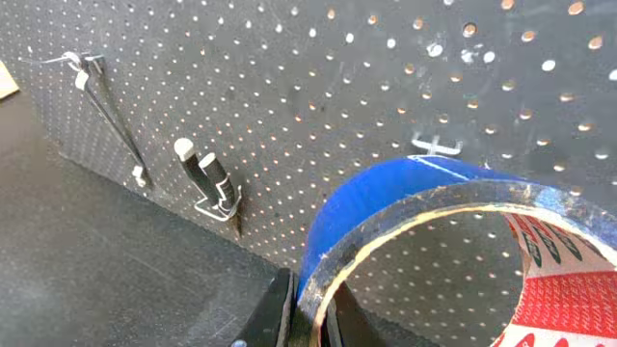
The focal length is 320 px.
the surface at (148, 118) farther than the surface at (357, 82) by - 15.3 centimeters
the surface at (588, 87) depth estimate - 14.6 centimeters
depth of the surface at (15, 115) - 75.9 centimeters
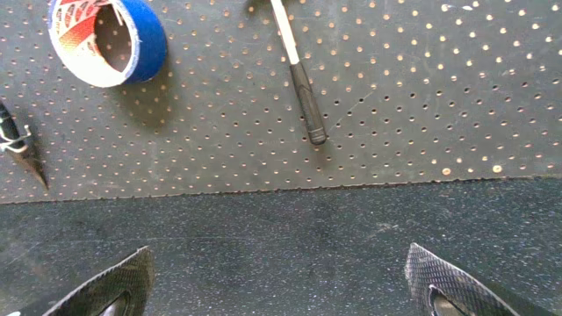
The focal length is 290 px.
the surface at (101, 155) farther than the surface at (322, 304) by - 15.1 centimeters
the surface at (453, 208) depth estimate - 29.4 centimeters
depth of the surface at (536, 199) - 28.6 centimeters
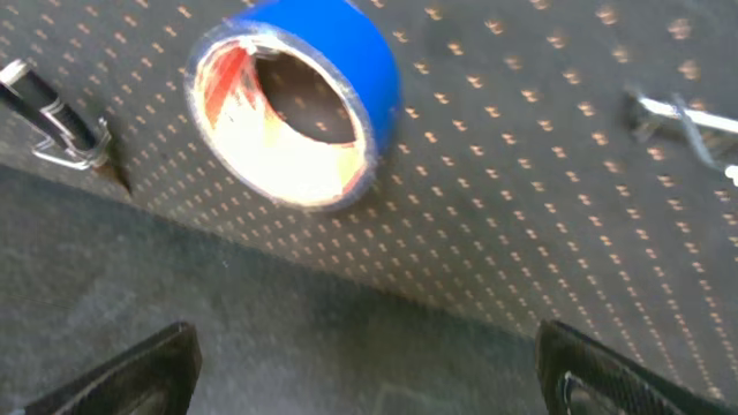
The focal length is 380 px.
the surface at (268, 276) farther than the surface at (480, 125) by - 15.8 centimeters
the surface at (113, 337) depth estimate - 33.3 centimeters
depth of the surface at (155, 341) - 8.3 centimeters
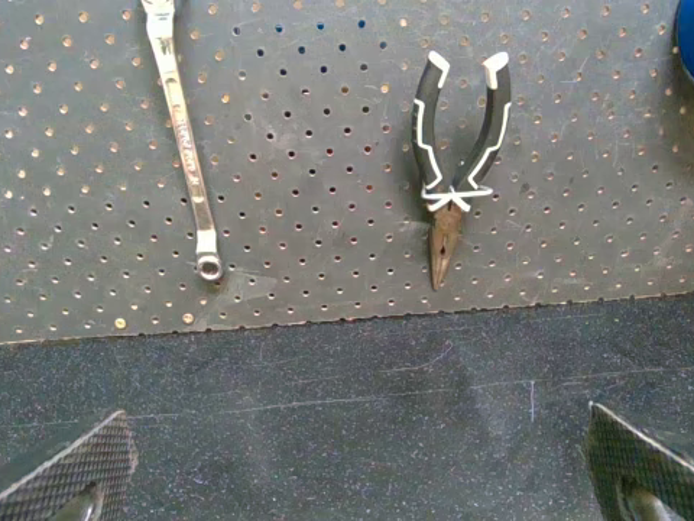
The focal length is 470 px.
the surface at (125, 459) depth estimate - 9.8 centimeters
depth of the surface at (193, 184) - 31.5 centimeters
